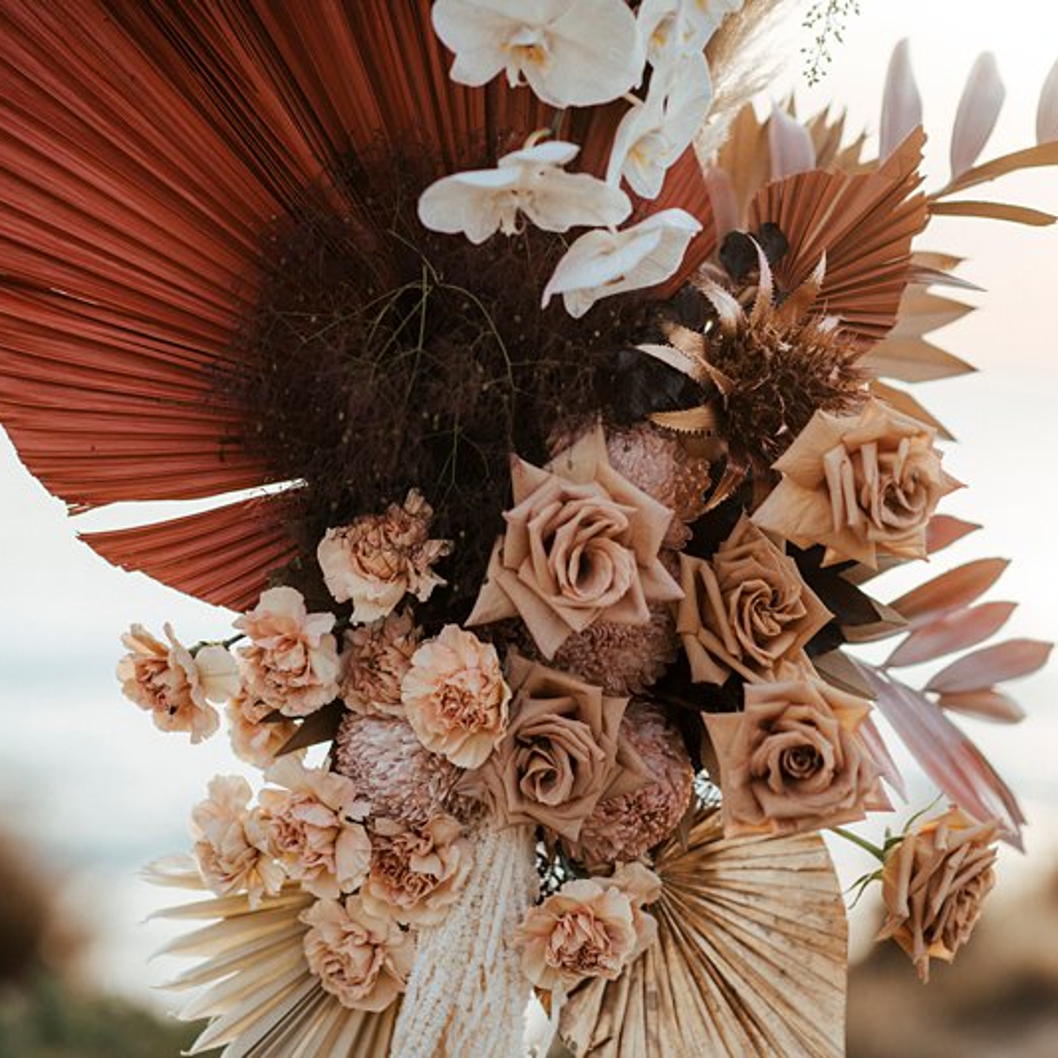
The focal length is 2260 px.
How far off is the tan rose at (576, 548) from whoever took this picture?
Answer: The tan rose at (576, 548) sits about 0.979 m away.
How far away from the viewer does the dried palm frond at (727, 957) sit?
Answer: Depth: 1.102 m.
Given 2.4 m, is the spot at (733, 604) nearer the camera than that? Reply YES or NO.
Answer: YES
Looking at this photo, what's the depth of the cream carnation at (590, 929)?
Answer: I'd say 1.036 m.
